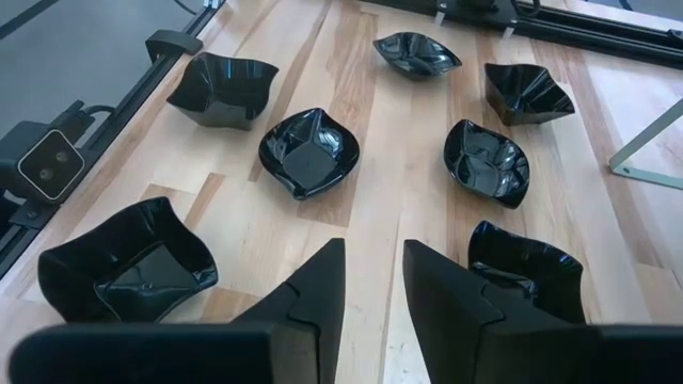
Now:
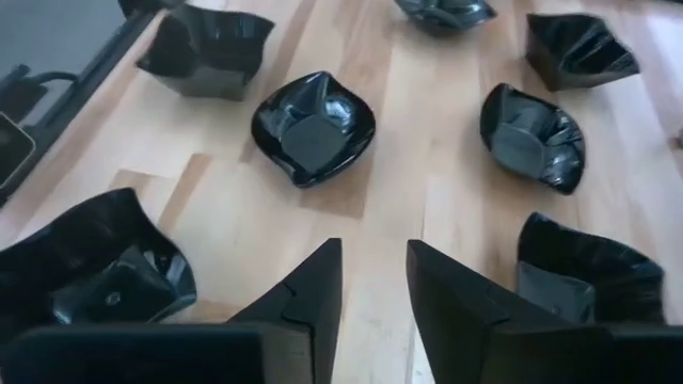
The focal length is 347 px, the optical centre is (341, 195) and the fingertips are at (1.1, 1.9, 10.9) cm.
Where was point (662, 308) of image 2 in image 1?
[581, 298]
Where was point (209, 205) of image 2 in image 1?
[223, 214]
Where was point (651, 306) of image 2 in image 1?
[576, 297]
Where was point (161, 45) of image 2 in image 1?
[185, 85]
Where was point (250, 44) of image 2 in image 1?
[257, 85]
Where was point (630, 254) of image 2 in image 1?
[562, 256]
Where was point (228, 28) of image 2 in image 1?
[241, 72]
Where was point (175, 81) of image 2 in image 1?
[195, 114]
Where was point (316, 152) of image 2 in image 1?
[311, 172]
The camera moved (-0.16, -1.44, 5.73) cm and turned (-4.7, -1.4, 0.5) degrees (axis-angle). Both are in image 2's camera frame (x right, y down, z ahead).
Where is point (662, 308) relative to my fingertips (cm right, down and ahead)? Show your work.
In image 1: (581, 298)
Lens distortion: small
Without the rotation = (581, 298) rotated by (4.7, 1.4, -0.5) degrees = (589, 267)
Shift in x = 589 − 662 = -73 px
Pixels from centre = 589 − 341 = 248 px
Depth = (focal length × move right − pixels from centre × move ahead) ÷ shift = (347 × (-0.16) − 248 × 5.73) ÷ (-73) = (-55.52 − 1421.04) ÷ (-73) = -1476.56 ÷ (-73) = 20.2 cm
Right of the camera ≈ 18.9 cm
Down from the camera ≈ 6.7 cm
Offset = (right, down, depth) − fingertips = (18.9, 6.7, 20.2) − (1.1, 1.9, 10.9) = (17.8, 4.8, 9.3) cm
Between the fingers? no
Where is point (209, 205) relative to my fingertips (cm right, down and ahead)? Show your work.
In image 1: (223, 214)
Lens distortion: small
Without the rotation = (223, 214) rotated by (4.7, 1.4, -0.5) degrees = (233, 186)
Shift in x = 233 − 209 = 24 px
Pixels from centre = 233 − 341 = -108 px
Depth = (focal length × move right − pixels from centre × move ahead) ÷ shift = (347 × (-0.16) − (-108) × 5.73) ÷ 24 = (-55.52 − (-618.84)) ÷ 24 = 563.32 ÷ 24 = 23.5 cm
Right of the camera = (x − centre x) × depth ÷ focal length = (209 − 341) × 23.5 ÷ 347 = -8.9 cm
Down from the camera = (y − centre y) × depth ÷ focal length = (205 − 195) × 23.5 ÷ 347 = 0.7 cm
Offset = (right, down, depth) − fingertips = (-8.9, 0.7, 23.5) − (1.1, 1.9, 10.9) = (-10.0, -1.2, 12.6) cm
Between the fingers? no
